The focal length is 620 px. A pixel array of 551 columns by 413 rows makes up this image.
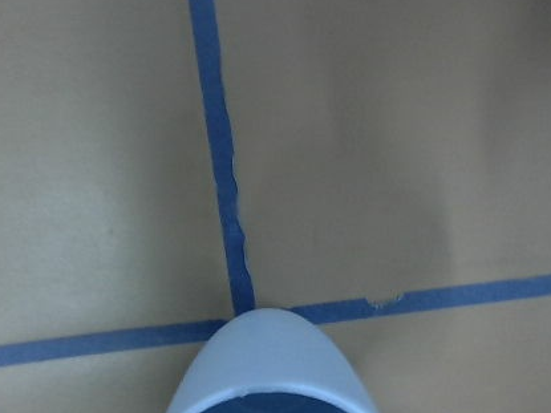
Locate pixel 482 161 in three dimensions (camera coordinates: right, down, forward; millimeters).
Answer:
(87, -19, 258)

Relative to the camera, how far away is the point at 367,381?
27.5 cm

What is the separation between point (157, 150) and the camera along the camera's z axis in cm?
25.6

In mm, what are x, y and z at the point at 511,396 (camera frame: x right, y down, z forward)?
(108, 87, 276)

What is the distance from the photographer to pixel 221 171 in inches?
10.14

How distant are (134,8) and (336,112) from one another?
0.292ft

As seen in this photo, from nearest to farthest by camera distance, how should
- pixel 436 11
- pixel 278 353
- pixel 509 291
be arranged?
pixel 278 353 < pixel 436 11 < pixel 509 291

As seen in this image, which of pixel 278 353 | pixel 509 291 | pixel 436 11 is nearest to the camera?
pixel 278 353

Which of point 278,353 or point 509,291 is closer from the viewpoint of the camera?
point 278,353

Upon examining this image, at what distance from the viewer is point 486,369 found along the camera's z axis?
274 millimetres

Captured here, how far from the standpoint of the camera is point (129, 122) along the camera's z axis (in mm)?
254

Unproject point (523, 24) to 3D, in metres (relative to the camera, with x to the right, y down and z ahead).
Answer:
(0.099, -0.073, 0.248)

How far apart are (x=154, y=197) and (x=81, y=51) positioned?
6.4 cm

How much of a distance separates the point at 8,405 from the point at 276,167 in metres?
0.161

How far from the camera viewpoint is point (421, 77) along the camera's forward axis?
25.1cm

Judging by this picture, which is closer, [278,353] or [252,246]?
[278,353]

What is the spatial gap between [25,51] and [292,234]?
129 millimetres

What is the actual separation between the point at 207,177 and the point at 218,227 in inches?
0.86

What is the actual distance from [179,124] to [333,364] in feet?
0.377

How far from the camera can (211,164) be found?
0.257 m

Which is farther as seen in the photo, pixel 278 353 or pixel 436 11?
pixel 436 11

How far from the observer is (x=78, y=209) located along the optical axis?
0.260 meters

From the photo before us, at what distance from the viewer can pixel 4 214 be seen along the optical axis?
0.260m
